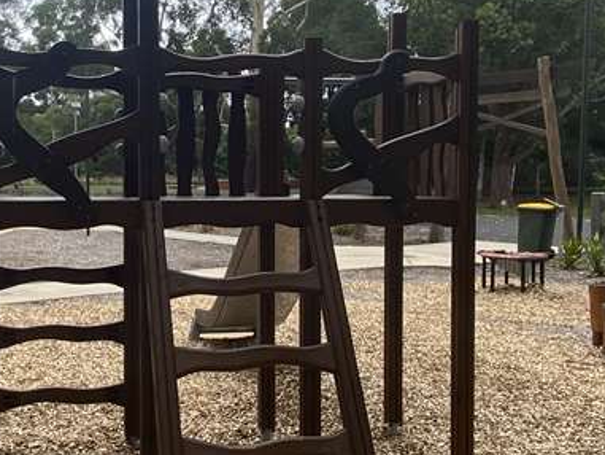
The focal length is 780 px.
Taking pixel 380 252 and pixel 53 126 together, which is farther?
pixel 53 126

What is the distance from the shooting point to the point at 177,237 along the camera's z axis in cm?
1759

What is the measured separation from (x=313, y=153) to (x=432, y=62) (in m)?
0.90

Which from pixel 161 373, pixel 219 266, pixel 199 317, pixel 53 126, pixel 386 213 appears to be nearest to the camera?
pixel 161 373

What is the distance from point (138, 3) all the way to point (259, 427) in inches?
97.4

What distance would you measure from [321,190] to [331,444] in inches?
45.8

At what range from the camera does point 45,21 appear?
3824 centimetres

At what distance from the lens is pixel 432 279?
1147cm

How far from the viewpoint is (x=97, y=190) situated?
37143 millimetres

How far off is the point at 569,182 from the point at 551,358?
41.4m

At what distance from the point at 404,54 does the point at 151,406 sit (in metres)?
2.07

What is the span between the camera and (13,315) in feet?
25.0

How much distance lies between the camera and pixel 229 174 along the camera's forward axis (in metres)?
4.32

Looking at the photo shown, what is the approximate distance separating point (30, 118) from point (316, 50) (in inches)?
1486

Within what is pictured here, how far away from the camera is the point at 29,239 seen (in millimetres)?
16749

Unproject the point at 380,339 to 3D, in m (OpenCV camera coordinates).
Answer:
(0.67, 1.00, 7.13)

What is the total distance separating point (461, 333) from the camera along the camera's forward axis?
4057 millimetres

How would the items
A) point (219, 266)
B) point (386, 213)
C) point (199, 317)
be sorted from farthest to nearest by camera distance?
point (219, 266), point (199, 317), point (386, 213)

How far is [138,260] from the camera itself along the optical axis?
3.82 metres

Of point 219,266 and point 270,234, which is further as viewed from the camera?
point 219,266

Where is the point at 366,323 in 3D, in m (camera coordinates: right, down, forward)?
(0.60, 0.94, 7.81)

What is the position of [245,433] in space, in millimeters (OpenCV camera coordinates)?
(-341, 1207, 4558)

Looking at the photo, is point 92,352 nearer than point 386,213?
No
